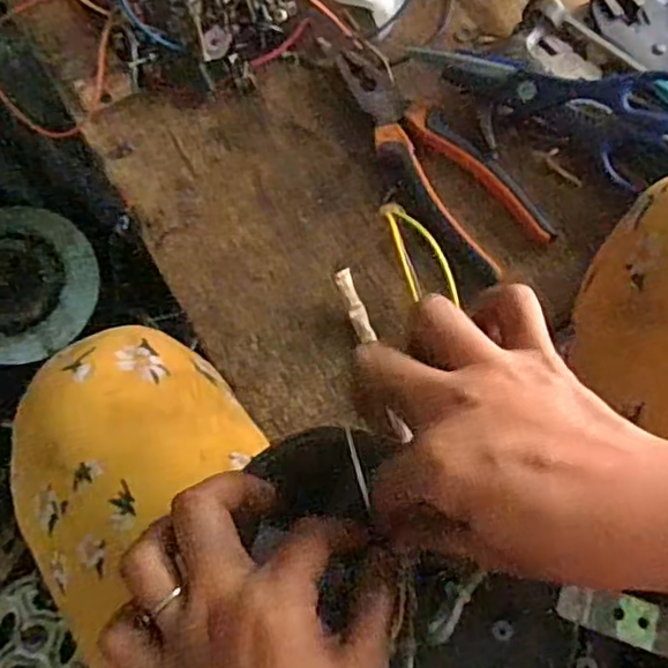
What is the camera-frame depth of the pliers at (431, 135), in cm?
46.2
